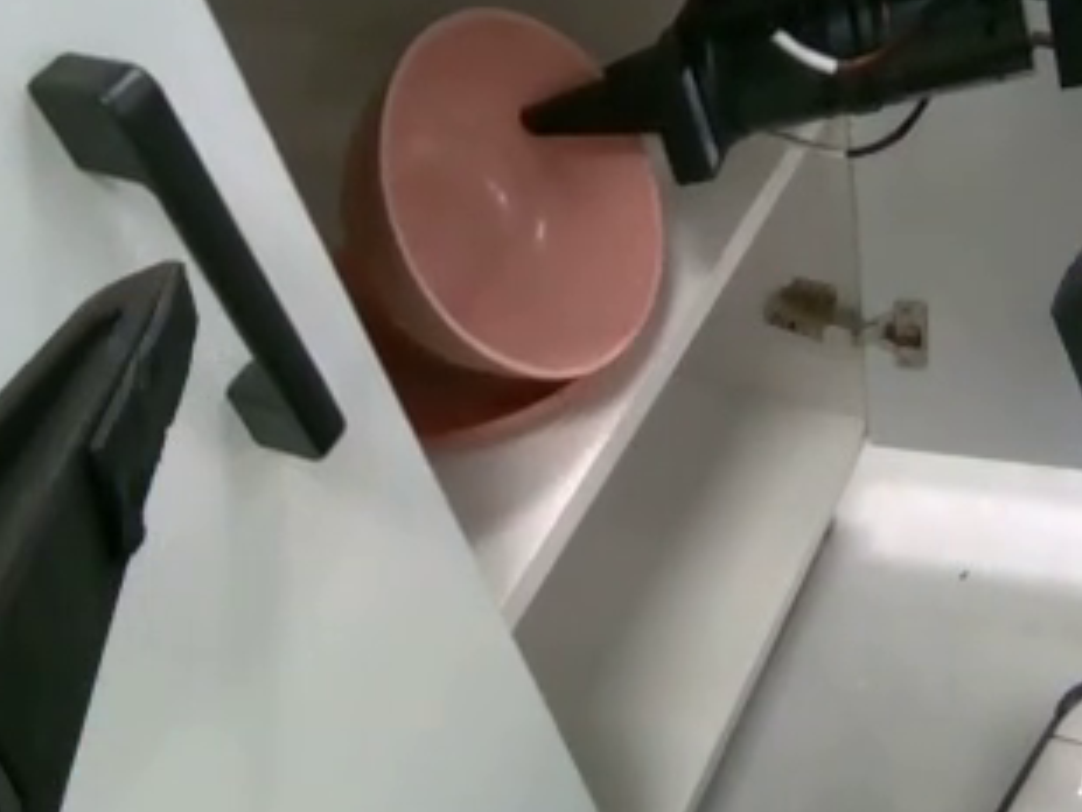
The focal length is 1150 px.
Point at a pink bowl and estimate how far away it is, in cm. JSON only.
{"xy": [505, 222], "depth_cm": 47.2}
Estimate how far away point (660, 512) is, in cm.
78.8
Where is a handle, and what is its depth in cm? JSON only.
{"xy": [103, 103], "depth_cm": 19.2}
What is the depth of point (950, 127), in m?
0.598
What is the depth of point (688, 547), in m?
0.769
